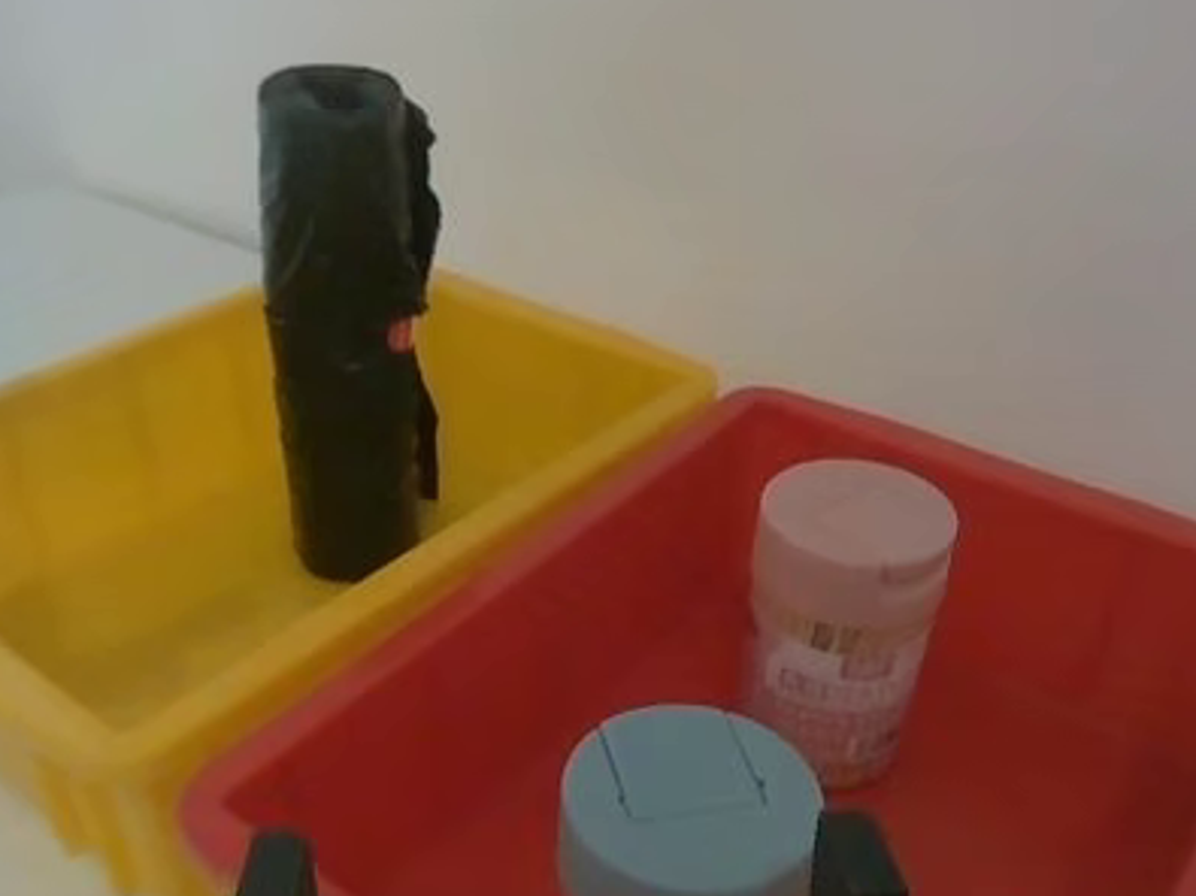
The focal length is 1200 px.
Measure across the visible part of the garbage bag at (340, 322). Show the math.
Actual size ≈ 4.4 cm
Opposite edges: (267, 325), (409, 321)
Apparent size = √((409 − 267)² + (325 − 321)²) = 142 px
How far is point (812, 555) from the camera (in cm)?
28.9
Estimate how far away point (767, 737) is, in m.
0.23
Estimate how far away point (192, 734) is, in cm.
25.8
